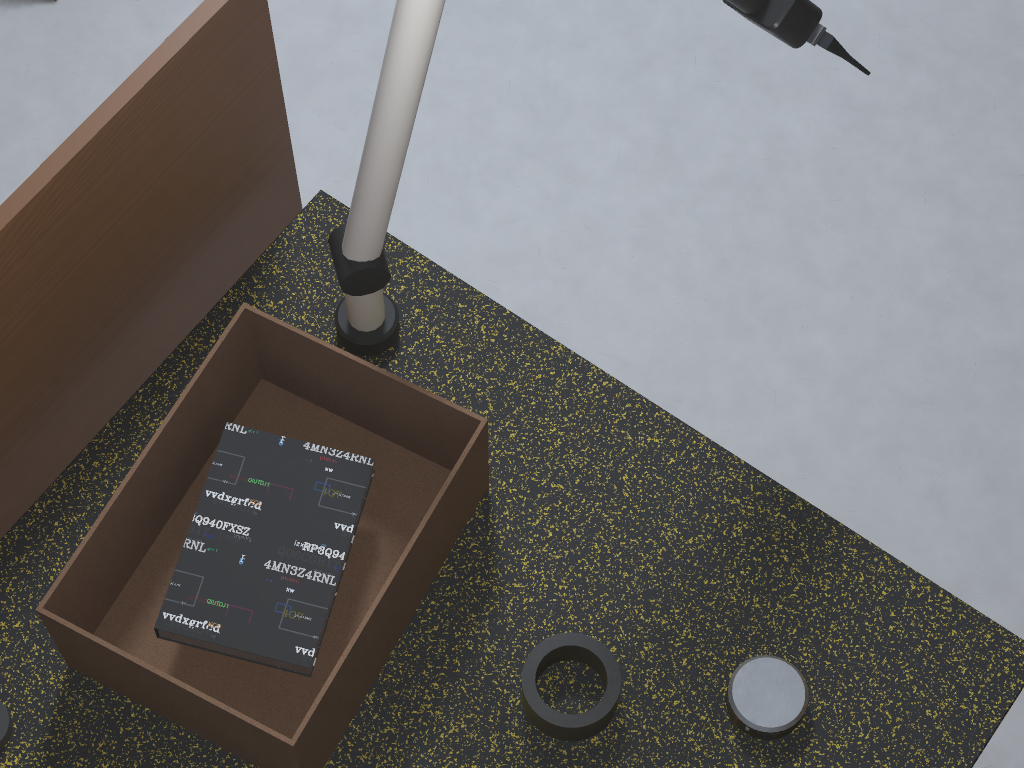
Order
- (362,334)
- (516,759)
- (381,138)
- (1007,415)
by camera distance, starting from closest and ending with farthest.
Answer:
1. (381,138)
2. (516,759)
3. (362,334)
4. (1007,415)

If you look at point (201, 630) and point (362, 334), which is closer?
point (201, 630)

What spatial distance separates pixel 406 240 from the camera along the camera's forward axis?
3.171m

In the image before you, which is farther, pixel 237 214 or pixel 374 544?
pixel 237 214

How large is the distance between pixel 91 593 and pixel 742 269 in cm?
135.3

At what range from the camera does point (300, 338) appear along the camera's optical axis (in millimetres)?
2180

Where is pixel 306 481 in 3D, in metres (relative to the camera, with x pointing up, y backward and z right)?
(-0.104, -2.167, -0.220)

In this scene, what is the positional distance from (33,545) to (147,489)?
0.593ft

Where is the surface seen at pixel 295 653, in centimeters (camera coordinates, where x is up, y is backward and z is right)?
(-27.7, -208.1, -22.3)

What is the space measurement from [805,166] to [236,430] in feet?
4.451

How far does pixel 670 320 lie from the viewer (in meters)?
3.107

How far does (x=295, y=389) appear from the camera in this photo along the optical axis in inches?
90.95

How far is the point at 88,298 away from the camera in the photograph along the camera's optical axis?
7.273ft

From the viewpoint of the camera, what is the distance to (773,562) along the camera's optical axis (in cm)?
223.5

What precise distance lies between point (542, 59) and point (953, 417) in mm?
896

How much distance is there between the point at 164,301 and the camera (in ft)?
7.804

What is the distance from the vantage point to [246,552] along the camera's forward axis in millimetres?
2128

